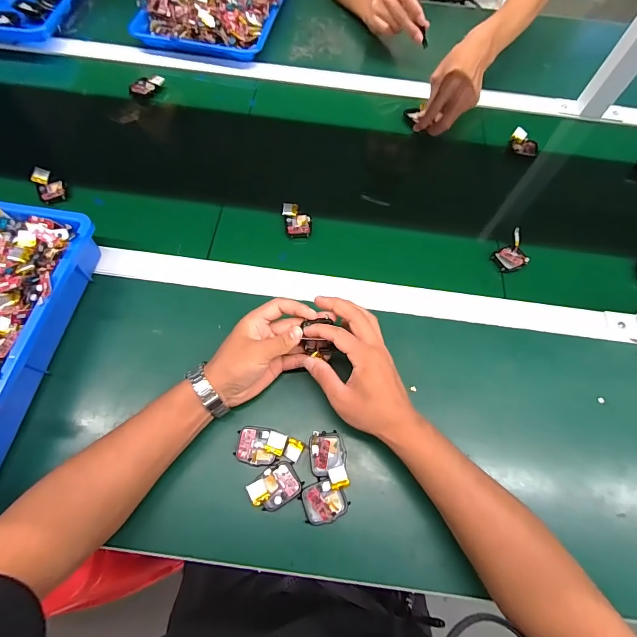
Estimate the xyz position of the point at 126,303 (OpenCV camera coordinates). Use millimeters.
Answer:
(-247, -20, 468)

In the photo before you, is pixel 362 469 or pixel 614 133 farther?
pixel 614 133

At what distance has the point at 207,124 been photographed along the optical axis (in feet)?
3.709

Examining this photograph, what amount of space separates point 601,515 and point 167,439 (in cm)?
45.6

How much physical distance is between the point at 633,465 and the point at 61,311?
67.0cm

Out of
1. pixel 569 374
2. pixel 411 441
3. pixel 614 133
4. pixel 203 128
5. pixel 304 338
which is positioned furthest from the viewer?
pixel 203 128

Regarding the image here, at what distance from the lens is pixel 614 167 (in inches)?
24.86

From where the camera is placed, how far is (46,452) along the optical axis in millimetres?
414

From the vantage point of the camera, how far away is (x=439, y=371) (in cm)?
44.8

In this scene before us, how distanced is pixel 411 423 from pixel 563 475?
20.2 cm

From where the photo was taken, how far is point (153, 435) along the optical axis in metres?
0.343

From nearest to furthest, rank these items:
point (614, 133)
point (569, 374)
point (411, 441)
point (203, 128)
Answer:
point (411, 441) < point (569, 374) < point (614, 133) < point (203, 128)

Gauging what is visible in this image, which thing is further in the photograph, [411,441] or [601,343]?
[601,343]

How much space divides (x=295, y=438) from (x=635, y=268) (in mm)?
532

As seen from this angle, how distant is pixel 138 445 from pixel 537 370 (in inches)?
17.68

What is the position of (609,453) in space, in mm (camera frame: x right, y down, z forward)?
(330, 153, 413)

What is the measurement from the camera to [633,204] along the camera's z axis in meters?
0.559

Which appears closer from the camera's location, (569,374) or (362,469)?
(362,469)

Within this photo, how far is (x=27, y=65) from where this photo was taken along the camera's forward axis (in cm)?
67.2

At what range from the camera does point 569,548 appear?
1.227 ft

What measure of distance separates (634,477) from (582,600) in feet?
0.614

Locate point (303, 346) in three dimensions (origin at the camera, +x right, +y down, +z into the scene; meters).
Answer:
(-0.017, 0.031, 0.405)

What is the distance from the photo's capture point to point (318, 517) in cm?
36.5
